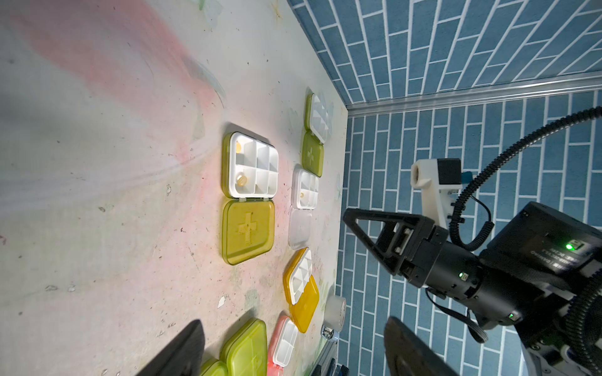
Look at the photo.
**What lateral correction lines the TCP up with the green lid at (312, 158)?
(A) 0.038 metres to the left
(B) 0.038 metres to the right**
B

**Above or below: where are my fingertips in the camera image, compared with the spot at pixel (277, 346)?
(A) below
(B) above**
B

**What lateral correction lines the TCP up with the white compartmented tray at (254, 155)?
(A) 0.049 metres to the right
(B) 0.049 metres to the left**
B

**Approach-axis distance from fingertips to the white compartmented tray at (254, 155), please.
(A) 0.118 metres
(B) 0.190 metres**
B

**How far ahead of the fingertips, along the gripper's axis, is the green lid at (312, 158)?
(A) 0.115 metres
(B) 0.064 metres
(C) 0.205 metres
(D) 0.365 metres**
D

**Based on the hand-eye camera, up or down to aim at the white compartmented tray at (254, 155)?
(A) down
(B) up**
B

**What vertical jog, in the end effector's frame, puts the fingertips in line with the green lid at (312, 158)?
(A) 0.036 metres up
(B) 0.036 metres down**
B

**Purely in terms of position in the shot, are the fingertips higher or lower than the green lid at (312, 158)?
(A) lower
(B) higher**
A

